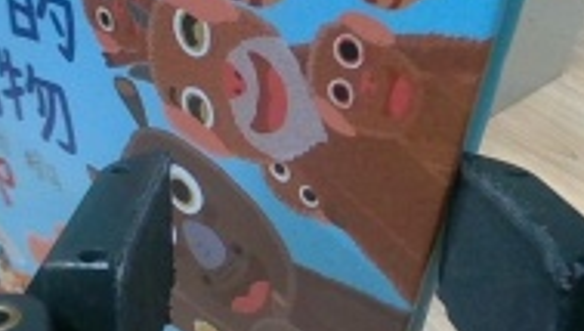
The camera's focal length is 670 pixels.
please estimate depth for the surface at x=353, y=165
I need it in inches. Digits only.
3.8
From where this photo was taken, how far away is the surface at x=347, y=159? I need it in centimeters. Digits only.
9.6
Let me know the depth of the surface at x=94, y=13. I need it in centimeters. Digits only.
12.9
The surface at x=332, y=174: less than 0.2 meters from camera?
yes
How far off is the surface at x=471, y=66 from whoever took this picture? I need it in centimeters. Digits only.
7.9
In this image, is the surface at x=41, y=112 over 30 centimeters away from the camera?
no
